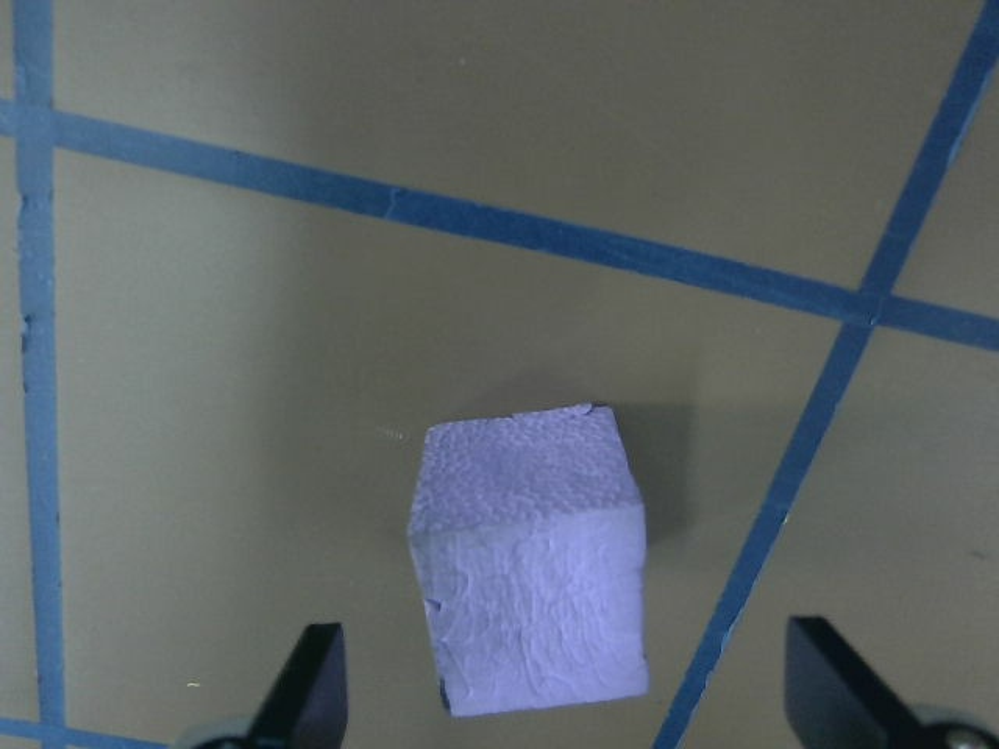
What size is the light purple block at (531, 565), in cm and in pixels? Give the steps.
Actual size ≈ 7.9 cm
Edge pixels: (511, 417), (551, 705)
Apparent size = √((551 − 511)² + (705 − 417)²) = 291 px
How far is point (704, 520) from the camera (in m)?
0.238
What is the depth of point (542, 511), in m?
0.174
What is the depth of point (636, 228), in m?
0.199
